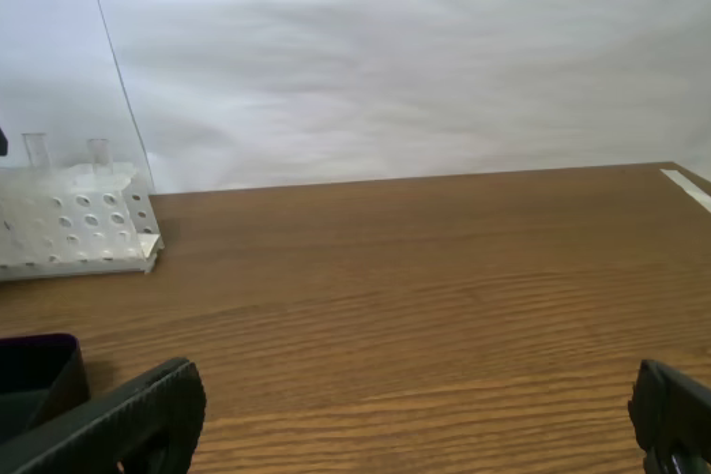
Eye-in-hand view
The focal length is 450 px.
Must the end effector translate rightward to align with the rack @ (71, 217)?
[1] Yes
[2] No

[2]

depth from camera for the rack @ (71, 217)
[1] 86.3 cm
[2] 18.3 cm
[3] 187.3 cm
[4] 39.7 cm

[4]

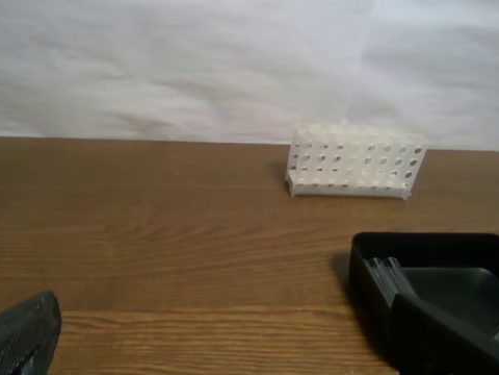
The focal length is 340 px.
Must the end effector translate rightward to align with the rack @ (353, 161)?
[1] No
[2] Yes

[2]

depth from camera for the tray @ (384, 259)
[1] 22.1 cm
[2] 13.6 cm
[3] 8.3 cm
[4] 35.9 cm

[4]

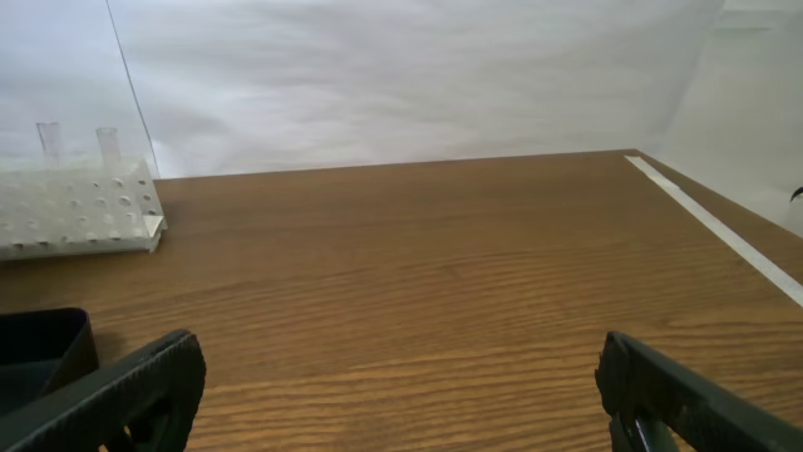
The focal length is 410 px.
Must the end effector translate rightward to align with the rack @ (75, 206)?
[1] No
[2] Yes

[1]

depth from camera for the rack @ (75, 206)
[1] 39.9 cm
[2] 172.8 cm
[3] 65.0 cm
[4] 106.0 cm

[1]

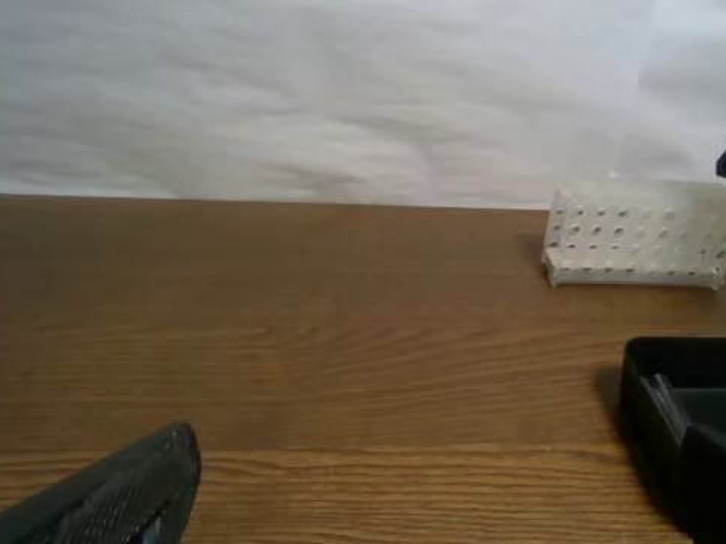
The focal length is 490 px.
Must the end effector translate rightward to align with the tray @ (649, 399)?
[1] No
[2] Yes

[2]

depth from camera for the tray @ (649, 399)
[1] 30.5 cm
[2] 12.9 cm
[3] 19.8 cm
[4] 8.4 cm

[1]

